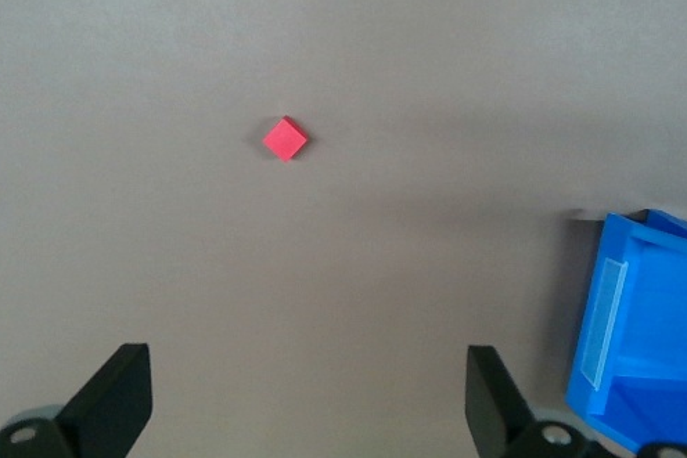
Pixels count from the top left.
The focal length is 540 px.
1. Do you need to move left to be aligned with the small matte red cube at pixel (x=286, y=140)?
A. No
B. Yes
B. Yes
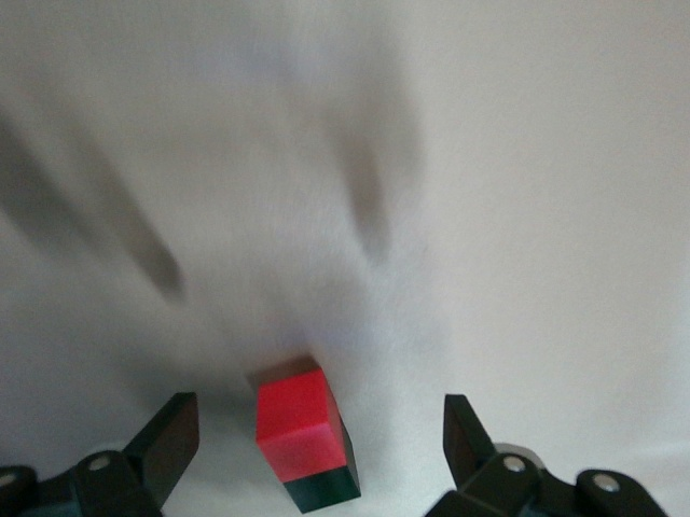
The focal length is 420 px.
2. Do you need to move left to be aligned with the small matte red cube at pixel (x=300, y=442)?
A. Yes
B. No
A. Yes
